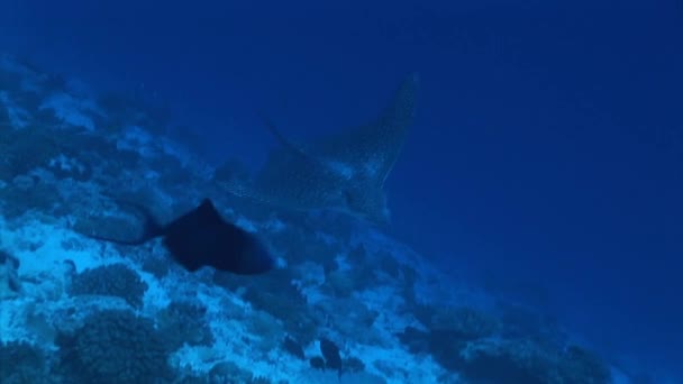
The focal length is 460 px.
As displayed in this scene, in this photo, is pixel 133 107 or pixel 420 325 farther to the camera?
pixel 133 107

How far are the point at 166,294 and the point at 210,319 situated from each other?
1.27m

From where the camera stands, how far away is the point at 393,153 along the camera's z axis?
45.5 feet

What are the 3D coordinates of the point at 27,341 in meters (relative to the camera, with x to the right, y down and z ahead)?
(-5.19, 2.48, 7.59)

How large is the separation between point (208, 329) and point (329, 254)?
32.1 feet

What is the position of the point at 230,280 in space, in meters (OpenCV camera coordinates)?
(-3.24, 2.58, 13.43)

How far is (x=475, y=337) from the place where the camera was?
49.0ft

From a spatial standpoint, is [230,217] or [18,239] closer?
[18,239]

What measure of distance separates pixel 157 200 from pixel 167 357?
9578 millimetres

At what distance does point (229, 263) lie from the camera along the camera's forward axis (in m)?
3.76

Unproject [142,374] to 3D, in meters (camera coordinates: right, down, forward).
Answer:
(-3.41, 3.12, 7.85)

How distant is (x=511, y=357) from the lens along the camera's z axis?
1334cm

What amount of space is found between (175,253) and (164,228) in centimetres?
24

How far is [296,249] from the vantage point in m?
18.8

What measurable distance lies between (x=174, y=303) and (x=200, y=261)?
301 inches

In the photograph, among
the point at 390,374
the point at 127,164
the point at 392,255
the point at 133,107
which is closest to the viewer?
the point at 390,374

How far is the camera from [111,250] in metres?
12.0

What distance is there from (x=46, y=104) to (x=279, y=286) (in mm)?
17565

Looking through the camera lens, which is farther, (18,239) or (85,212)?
(85,212)

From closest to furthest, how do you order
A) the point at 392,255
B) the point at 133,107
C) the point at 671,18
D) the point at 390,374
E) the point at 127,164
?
the point at 390,374 < the point at 127,164 < the point at 392,255 < the point at 133,107 < the point at 671,18

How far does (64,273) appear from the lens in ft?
33.1

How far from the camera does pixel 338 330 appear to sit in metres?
14.2

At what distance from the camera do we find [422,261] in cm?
3100
